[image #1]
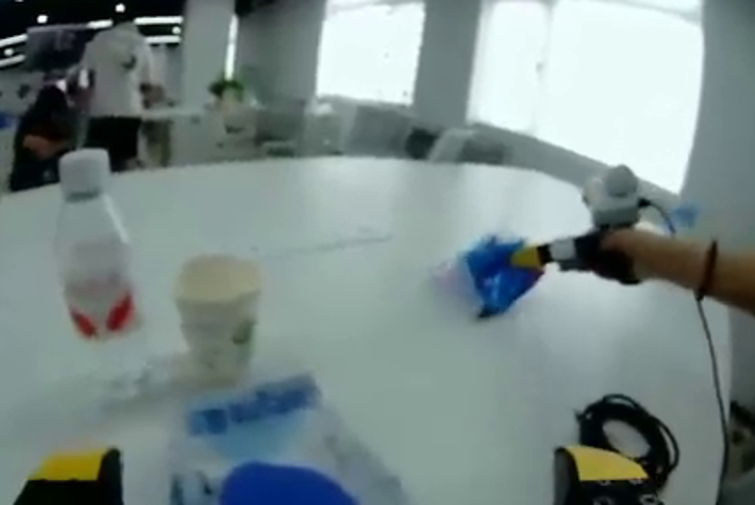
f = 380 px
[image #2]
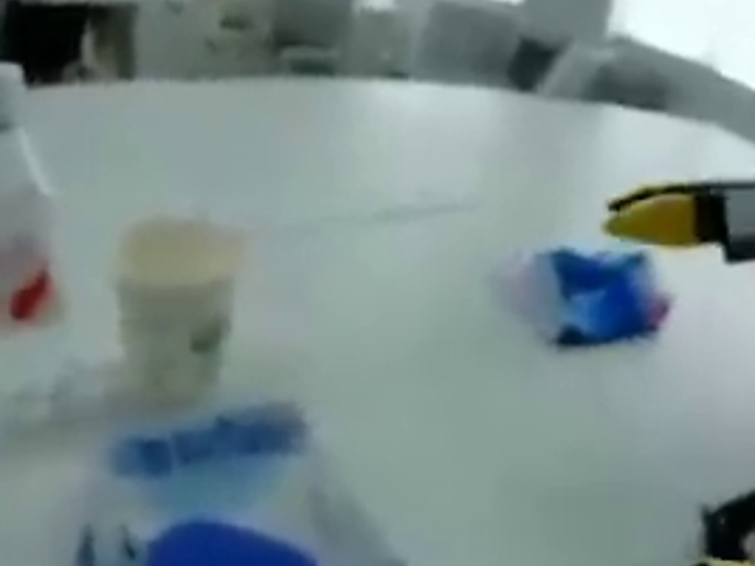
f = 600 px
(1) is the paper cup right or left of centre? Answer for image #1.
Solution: left
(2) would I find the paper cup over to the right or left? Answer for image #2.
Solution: left
